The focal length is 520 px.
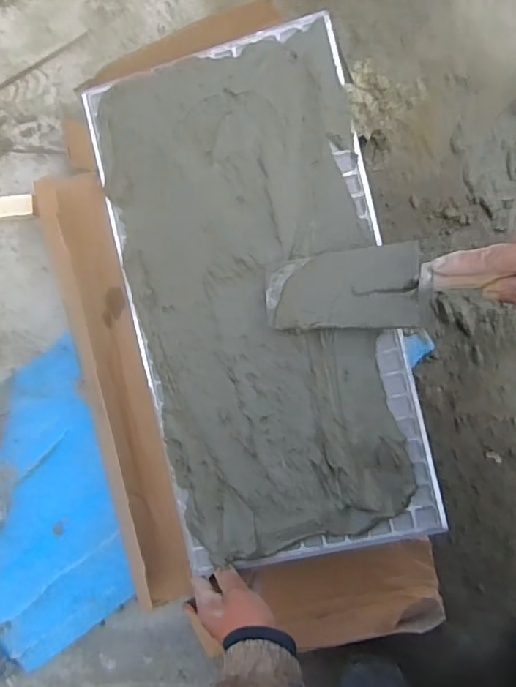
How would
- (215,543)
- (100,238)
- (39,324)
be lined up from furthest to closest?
(39,324), (100,238), (215,543)

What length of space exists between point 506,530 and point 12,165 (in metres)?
0.89

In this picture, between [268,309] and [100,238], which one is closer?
[268,309]

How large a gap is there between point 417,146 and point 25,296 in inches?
23.89

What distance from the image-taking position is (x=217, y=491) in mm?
592

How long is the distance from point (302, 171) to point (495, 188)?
11.73 inches

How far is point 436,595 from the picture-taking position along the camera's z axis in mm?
676

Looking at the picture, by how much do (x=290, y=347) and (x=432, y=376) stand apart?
0.820ft

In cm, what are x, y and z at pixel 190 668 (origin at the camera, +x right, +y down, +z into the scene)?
(-10.1, 48.6, 72.8)

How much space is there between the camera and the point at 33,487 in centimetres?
72.6

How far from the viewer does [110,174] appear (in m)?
0.62

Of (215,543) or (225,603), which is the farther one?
(215,543)

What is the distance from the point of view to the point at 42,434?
0.75 metres

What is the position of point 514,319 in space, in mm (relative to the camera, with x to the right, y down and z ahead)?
(345, -30, 725)

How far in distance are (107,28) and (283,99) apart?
365 mm

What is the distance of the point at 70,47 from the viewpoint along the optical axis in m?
0.80

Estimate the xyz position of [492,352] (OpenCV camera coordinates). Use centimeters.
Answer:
(31.7, 1.4, 72.2)

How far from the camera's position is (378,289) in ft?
1.79

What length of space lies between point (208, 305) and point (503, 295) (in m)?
0.30

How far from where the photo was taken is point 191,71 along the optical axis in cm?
62.2

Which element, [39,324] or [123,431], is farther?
[39,324]

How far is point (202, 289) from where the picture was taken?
0.61 metres

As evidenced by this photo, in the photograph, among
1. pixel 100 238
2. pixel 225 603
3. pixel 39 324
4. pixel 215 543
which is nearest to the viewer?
pixel 225 603
